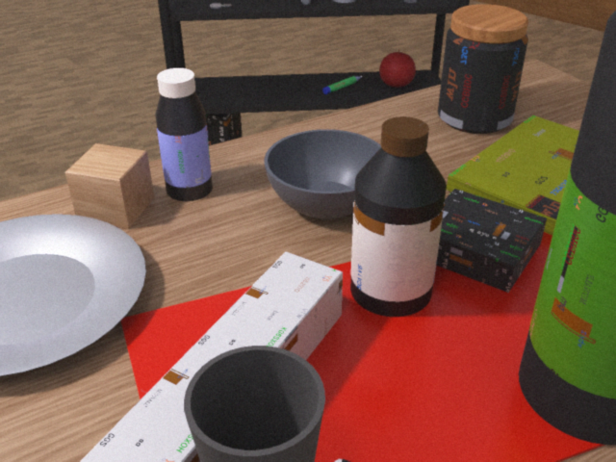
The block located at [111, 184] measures 0.075 m across.
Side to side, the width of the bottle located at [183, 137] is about 0.041 m.
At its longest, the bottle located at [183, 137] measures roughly 0.116 m.
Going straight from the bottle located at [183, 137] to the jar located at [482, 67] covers 0.299 m.
